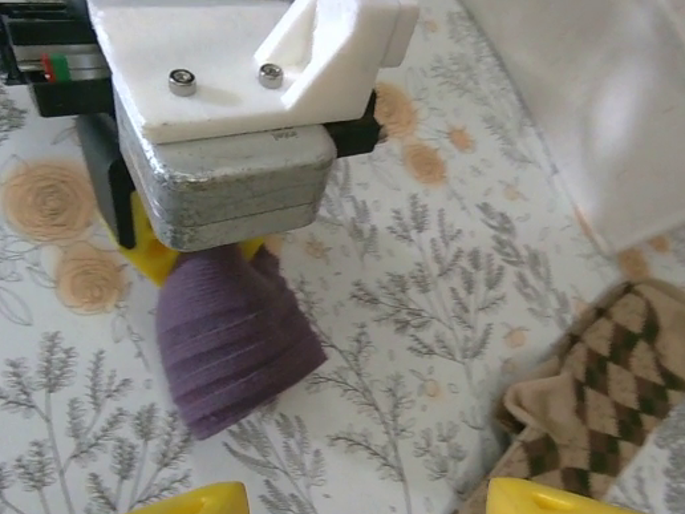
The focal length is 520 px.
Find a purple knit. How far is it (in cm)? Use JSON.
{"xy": [239, 342], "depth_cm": 18.8}
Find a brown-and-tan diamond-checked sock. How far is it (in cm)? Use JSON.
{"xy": [631, 357], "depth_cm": 32.7}
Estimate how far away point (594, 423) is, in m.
0.295
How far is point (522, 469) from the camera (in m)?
0.259
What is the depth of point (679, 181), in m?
0.298
